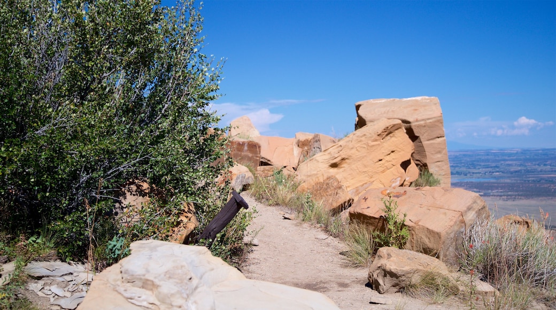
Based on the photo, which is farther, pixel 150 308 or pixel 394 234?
pixel 394 234

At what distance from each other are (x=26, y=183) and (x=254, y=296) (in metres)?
2.96

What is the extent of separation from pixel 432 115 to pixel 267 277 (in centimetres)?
819

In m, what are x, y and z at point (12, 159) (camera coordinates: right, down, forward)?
(-2.79, 0.04, 4.46)

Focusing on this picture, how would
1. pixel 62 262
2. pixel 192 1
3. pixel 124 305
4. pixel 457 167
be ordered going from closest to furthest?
pixel 124 305, pixel 62 262, pixel 192 1, pixel 457 167

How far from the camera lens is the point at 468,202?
686 centimetres

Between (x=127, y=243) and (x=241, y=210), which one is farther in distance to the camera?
(x=241, y=210)

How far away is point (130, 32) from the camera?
5914mm

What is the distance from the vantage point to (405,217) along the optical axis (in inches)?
273

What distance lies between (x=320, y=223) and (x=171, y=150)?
4.74 meters

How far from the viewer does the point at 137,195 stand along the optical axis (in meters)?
6.02

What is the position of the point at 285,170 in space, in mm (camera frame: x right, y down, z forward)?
(213, 450, 12555)

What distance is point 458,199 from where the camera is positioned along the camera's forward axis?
6.98m

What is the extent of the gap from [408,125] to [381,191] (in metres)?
5.10

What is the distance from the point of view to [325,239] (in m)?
8.66

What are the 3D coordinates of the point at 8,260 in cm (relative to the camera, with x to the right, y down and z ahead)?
(-280, 110, 441)

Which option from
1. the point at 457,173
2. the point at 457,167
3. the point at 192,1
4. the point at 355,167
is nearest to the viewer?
the point at 192,1

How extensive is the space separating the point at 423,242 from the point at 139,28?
528 centimetres

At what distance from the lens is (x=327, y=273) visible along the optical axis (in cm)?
689

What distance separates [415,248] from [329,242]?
2155mm

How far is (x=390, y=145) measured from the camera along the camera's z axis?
11.1 metres

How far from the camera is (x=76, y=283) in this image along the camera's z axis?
4391 mm

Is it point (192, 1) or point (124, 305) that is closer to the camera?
point (124, 305)
